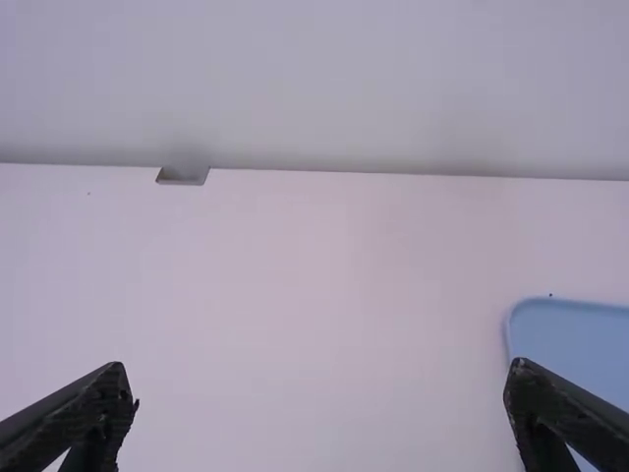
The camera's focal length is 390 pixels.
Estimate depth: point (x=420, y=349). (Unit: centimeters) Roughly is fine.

That's 33 cm.

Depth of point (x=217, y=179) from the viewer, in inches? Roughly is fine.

It's about 19 in away.

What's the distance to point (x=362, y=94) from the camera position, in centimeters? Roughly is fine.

Around 42 cm.

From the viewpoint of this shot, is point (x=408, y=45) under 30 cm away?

No

